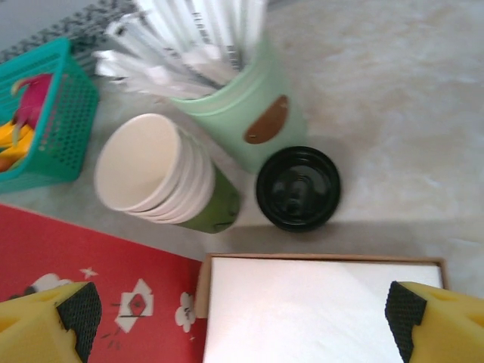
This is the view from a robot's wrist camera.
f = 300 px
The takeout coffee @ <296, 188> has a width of 0.09 m.
